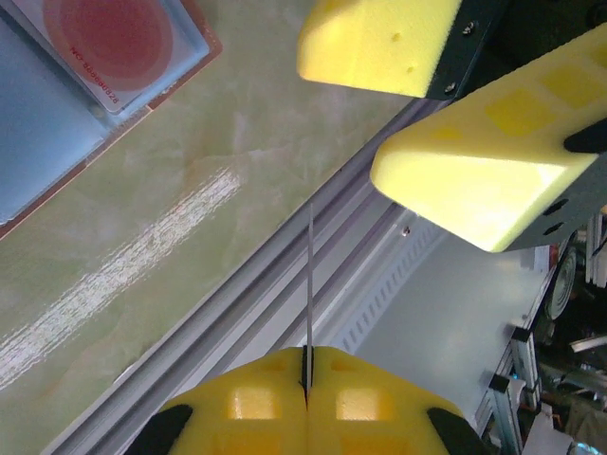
What is the distance between the camera and pixel (537, 288)? Report lengths in meters. Number only.
=> 0.793
From this vantage point, how far off is pixel (33, 214)? Report lengths in meters. Number only.
=> 0.167
Answer this for the image: pixel (420, 319) closer to the camera than pixel (538, 306)? Write 1 for yes and 0 for no.
=> 1
What distance is pixel (318, 179) from the camera at? Report lengths in meters. Number only.
=> 0.290
Please compute the straight-line distance between pixel (33, 214) and pixel (318, 179). Report lengths in meters. Number only.
=> 0.184
does pixel (132, 87) exceed 0.4 m in distance from the camera
Write 1 for yes and 0 for no.
=> 0
What's the camera's distance to pixel (247, 355)? Report lengths in meters. Number only.
=> 0.268
